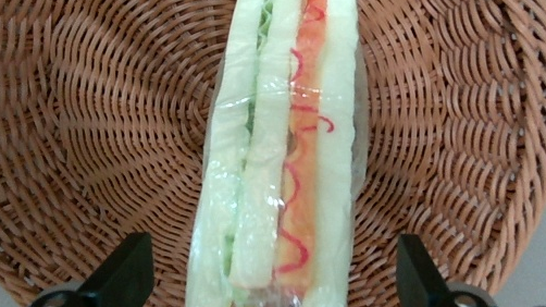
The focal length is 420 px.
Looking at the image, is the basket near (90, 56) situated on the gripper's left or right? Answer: Left
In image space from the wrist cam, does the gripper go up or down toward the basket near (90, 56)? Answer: Up
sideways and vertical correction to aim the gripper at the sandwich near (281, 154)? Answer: Right: 0.3 centimetres, up: 4.1 centimetres
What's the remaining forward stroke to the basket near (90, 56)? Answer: 7.8 centimetres
